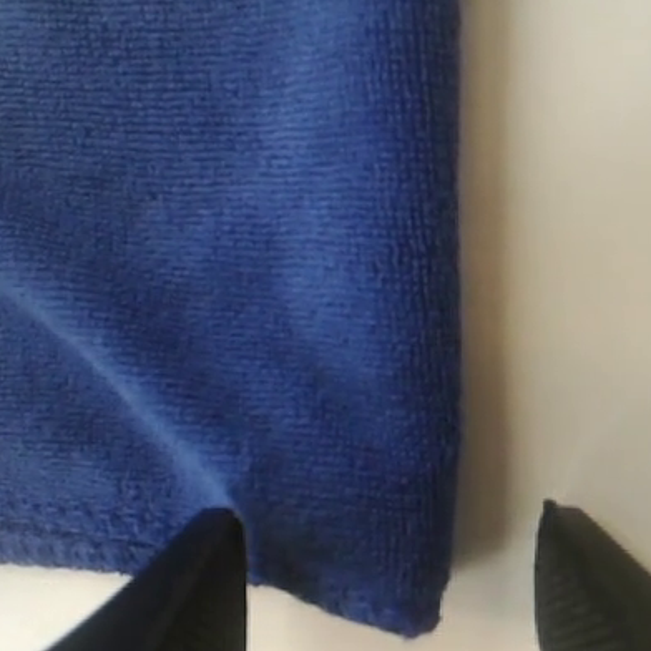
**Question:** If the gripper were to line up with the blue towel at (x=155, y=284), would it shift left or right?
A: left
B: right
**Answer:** A: left

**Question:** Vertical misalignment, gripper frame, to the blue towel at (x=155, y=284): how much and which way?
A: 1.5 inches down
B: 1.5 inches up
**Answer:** B: 1.5 inches up

